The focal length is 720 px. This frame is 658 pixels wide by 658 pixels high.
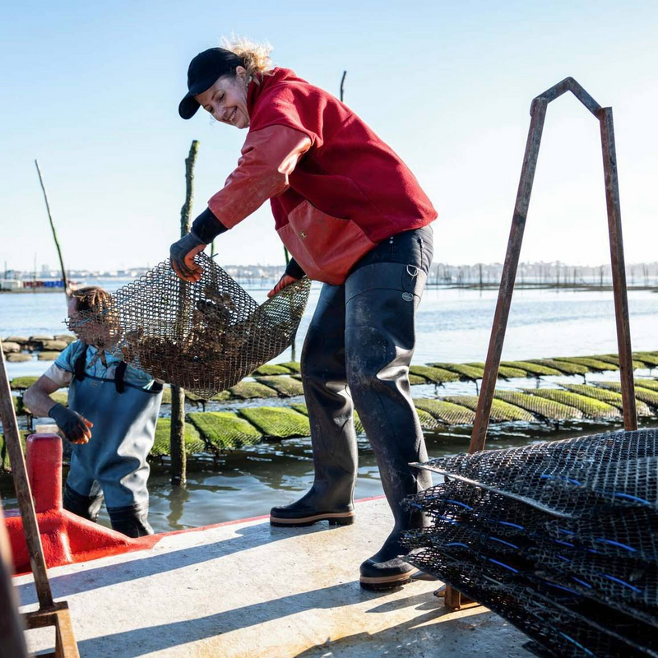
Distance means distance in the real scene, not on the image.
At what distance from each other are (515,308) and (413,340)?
2323 inches

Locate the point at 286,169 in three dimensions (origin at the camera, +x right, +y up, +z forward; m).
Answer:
(-0.14, 0.52, 2.35)

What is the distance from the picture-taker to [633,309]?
5469cm

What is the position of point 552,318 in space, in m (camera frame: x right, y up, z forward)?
(14.61, 0.67, 47.41)

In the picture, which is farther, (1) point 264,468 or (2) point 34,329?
(2) point 34,329

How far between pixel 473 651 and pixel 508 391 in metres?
9.72

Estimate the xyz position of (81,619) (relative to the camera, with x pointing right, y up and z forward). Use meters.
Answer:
(-0.78, -0.91, 2.27)

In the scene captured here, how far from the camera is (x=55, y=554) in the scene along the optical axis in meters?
3.00

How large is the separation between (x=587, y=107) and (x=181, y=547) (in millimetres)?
2264

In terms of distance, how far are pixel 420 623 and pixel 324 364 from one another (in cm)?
118

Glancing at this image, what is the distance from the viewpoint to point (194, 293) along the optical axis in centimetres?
308

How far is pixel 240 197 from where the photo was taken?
238 centimetres

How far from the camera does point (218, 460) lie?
9367 mm

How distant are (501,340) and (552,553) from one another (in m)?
0.80

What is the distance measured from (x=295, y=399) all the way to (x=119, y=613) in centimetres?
1223

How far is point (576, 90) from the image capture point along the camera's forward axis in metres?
2.56

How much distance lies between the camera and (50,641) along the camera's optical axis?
2221mm

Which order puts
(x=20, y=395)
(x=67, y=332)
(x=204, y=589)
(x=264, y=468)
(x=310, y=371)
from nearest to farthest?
(x=204, y=589) → (x=310, y=371) → (x=264, y=468) → (x=20, y=395) → (x=67, y=332)

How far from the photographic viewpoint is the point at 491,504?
2.05m

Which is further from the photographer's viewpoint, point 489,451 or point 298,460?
point 298,460

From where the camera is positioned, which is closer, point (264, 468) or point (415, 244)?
point (415, 244)

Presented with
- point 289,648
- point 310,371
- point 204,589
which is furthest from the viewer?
point 310,371

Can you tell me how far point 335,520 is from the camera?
3.14 m
